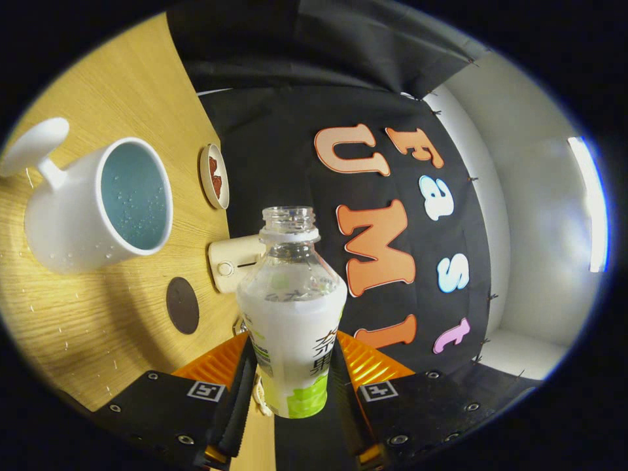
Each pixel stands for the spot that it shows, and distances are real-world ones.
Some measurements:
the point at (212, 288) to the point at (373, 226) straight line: 58.9 centimetres
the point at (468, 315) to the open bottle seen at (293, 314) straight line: 121.9 centimetres
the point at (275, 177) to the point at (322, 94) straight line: 63.4 centimetres
